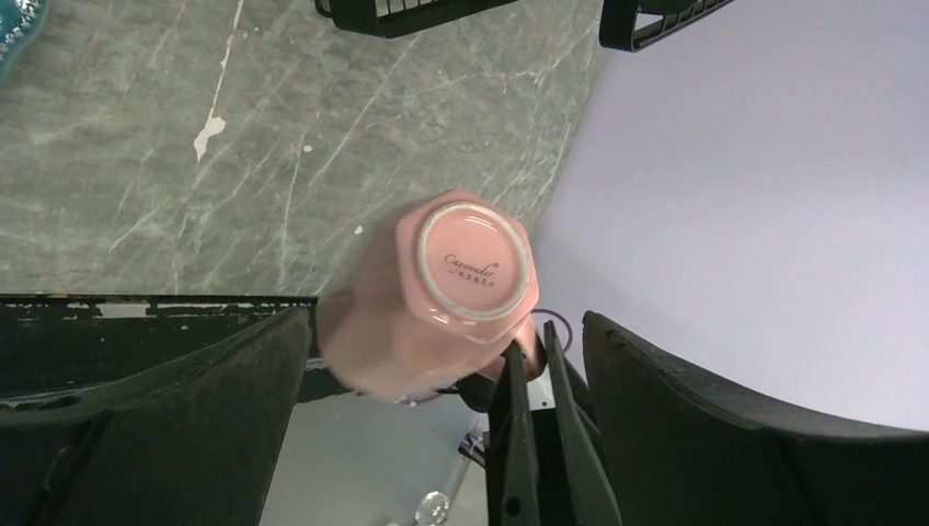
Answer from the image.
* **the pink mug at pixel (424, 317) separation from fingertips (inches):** 0.5
